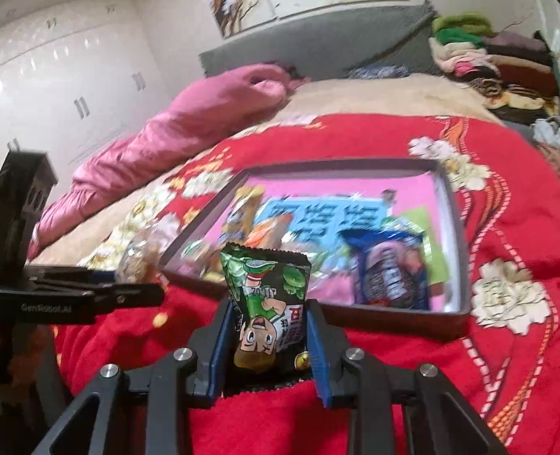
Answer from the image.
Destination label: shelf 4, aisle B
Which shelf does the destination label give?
Shelf 4
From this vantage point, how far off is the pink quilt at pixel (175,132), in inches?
29.1 inches
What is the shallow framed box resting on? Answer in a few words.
A red floral bed cover
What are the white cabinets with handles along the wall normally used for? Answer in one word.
Storage
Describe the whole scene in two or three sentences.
A black gripper holds a dark packet with a cartoon face in front of a shallow box containing several colourful packets. The box sits on a bed with a red floral cover, with bunched pink fabric to the left. A stack of folded fabrics and white cabinets can be seen in the background.
